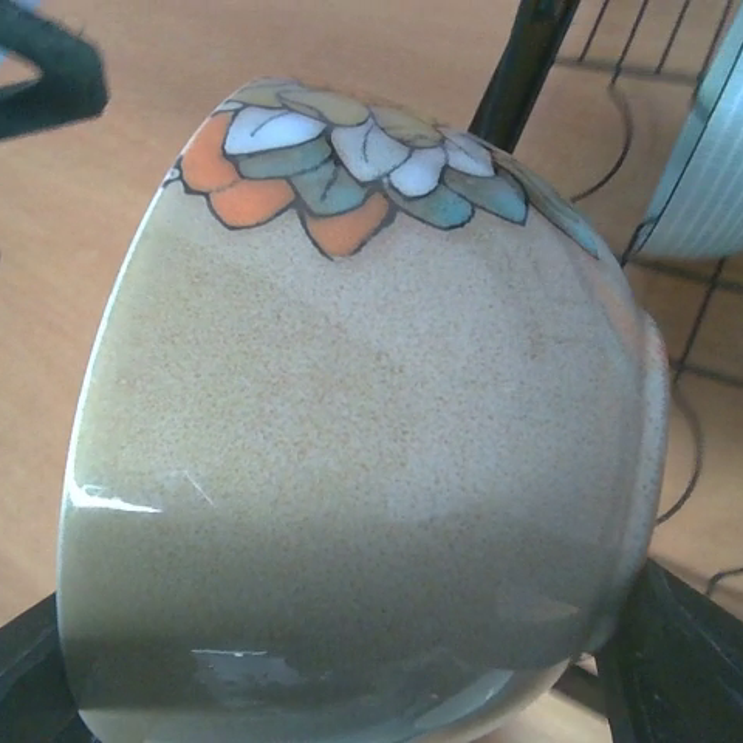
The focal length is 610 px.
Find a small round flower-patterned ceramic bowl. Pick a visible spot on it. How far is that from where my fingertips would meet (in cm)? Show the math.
Where the fingertips would meet: pixel (374, 582), depth ≈ 9.5 cm
Small round flower-patterned ceramic bowl: pixel (366, 457), depth ≈ 6.2 cm
Forward = object depth − fingertip depth = 6.2 − 9.5 = -3.3 cm
Right of the fingertips ≈ -0.1 cm
Down from the fingertips ≈ -2.5 cm
Total distance = √(forward² + right² + down²) = √((-3.3)² + (-0.1)² + (-2.5)²) = 4.1 cm
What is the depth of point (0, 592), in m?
0.35
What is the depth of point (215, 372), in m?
0.06
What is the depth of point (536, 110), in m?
0.31
